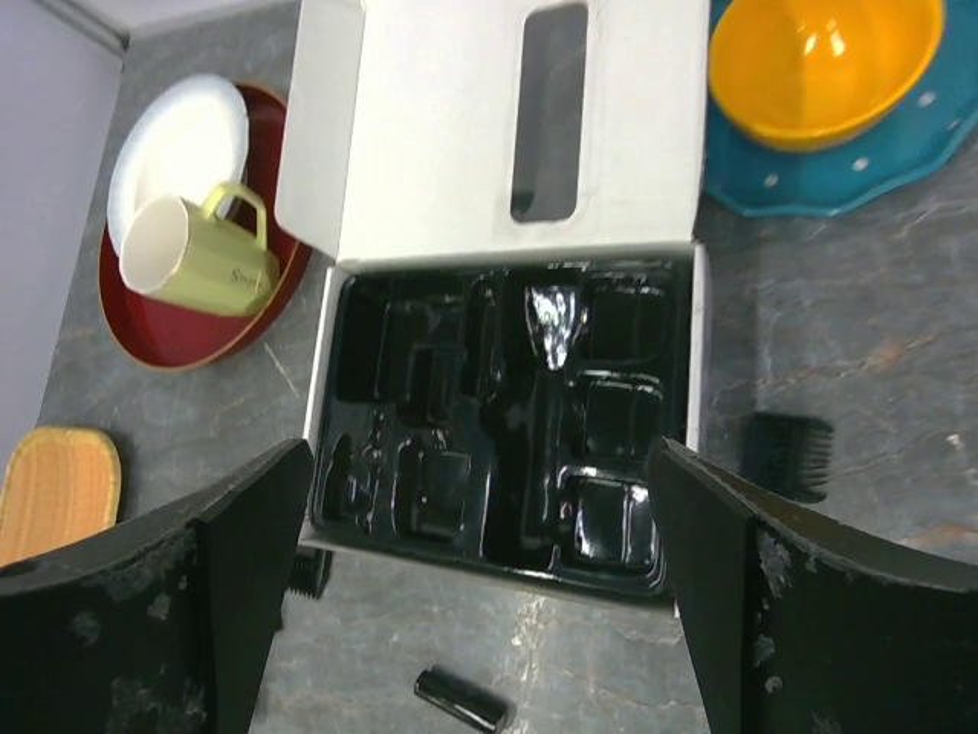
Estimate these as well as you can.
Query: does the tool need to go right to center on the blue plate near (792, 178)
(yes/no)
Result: yes
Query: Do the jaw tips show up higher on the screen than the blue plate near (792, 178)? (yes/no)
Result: No.
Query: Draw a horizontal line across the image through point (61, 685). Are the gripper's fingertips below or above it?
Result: The gripper's fingertips appear above point (61, 685) in the image.
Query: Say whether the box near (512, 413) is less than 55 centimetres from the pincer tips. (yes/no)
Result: yes
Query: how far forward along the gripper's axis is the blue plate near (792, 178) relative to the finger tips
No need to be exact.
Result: 25 centimetres ahead.
